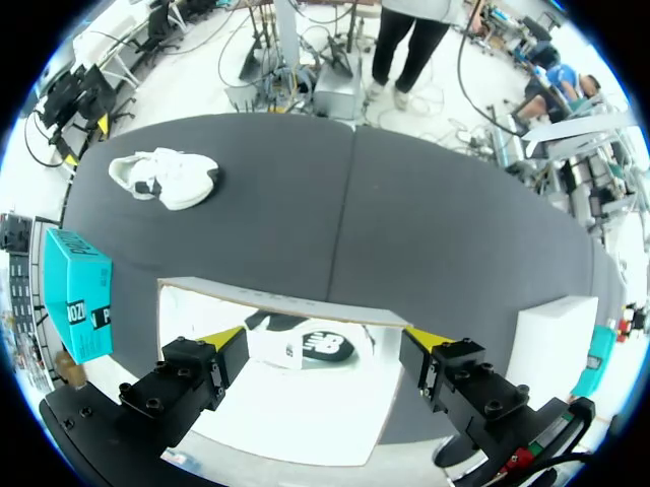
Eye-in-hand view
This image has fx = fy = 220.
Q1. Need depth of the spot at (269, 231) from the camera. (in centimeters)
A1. It's about 36.2cm away.

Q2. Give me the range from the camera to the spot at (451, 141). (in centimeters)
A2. Roughly 119.5cm from the viewpoint.

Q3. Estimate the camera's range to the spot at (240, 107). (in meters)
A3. 1.010m.

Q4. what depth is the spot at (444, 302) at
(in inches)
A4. Roughly 13.9in.

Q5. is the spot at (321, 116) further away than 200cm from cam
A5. no

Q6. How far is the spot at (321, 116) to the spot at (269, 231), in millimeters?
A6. It's about 1025mm.

